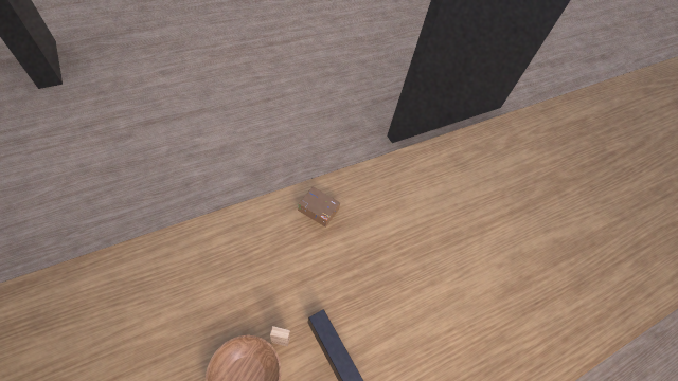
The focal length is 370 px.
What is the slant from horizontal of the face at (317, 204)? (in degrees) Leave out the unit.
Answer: 0
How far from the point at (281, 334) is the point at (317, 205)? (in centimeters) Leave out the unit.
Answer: 24
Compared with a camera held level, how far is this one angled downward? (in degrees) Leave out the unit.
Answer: 56
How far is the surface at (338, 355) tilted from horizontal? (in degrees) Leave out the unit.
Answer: 0
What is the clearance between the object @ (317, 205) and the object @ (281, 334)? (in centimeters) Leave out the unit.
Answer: 20
